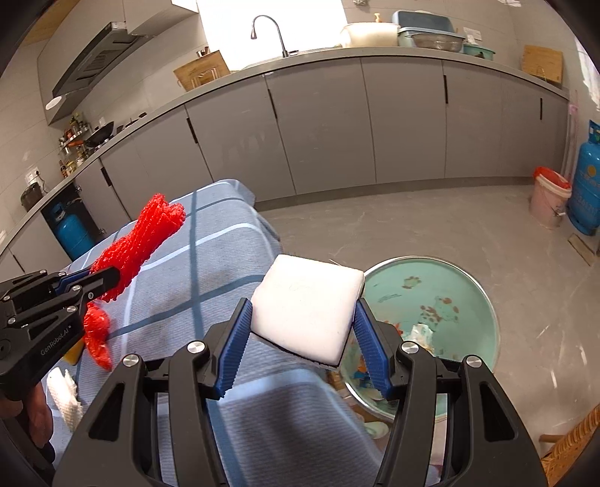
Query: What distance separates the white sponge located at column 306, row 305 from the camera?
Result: approximately 0.116 meters
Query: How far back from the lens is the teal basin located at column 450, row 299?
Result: approximately 0.300 meters
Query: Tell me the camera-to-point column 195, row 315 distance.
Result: approximately 0.194 meters
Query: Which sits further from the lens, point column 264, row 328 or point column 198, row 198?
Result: point column 198, row 198
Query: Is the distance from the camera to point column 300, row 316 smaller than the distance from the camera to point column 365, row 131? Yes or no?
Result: yes
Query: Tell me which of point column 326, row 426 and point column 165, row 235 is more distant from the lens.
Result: point column 165, row 235
